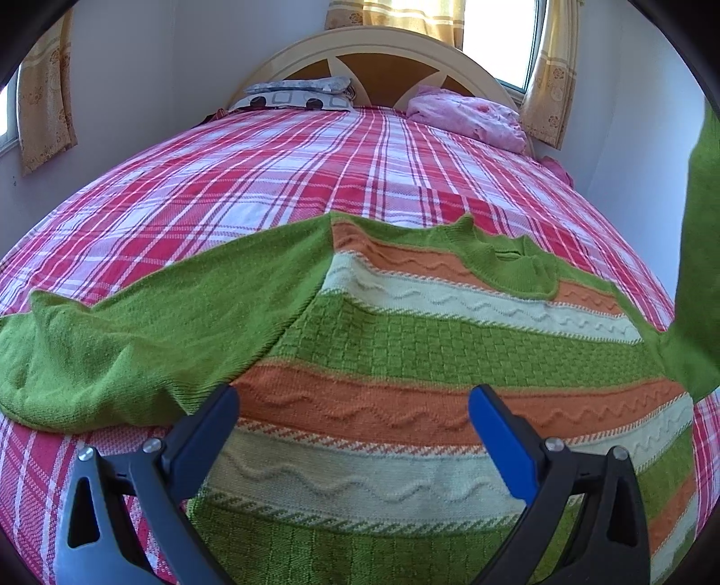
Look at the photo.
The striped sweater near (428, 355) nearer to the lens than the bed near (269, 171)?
Yep.
